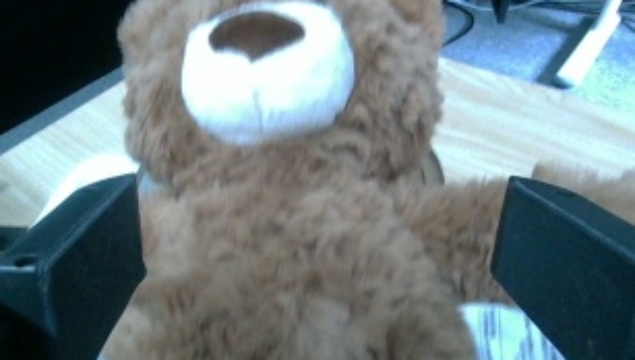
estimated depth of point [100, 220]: 74 mm
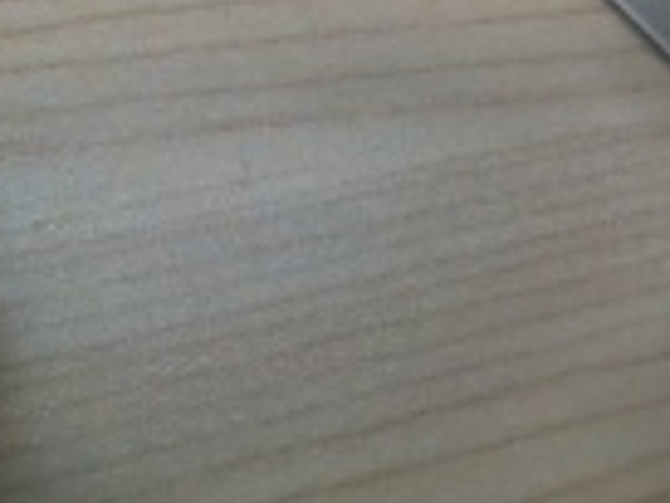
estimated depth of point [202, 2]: 117 mm
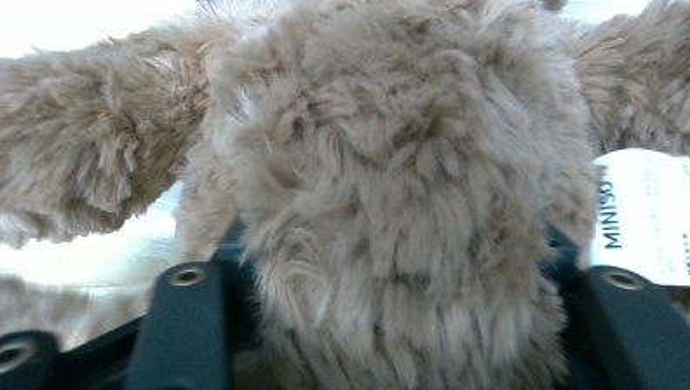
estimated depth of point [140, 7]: 233 mm
